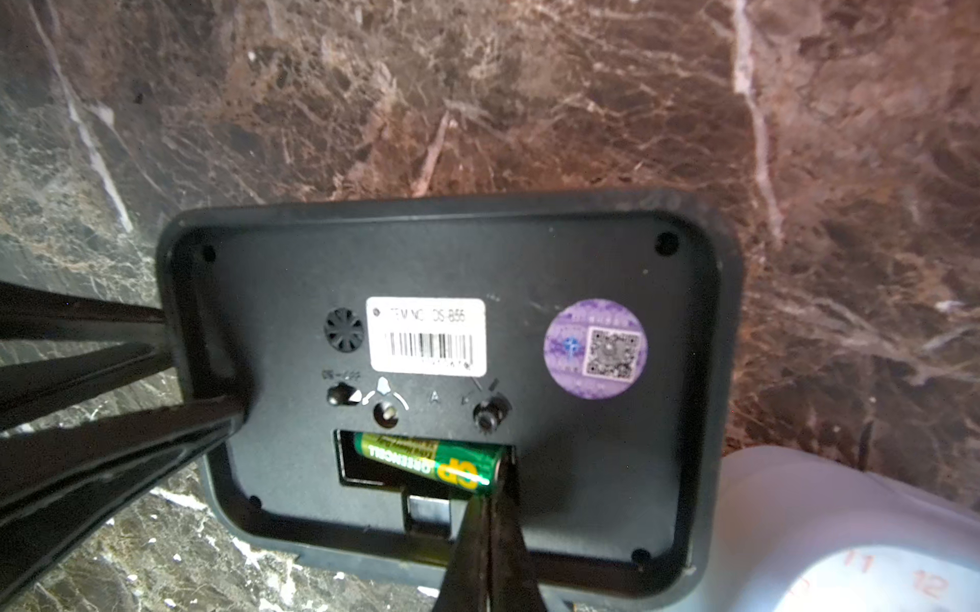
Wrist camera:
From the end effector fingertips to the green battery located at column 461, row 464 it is 1.5 cm.
